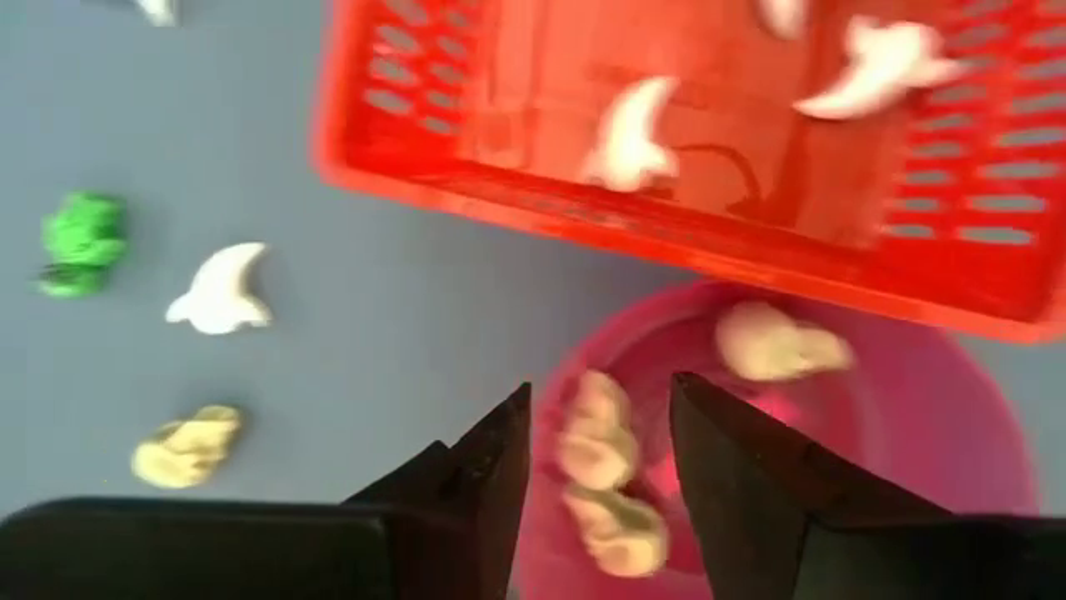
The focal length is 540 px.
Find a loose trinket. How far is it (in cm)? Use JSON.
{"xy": [217, 287], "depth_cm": 16.7}
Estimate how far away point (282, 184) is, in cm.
17.0
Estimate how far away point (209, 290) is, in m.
0.167
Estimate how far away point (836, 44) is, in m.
0.146
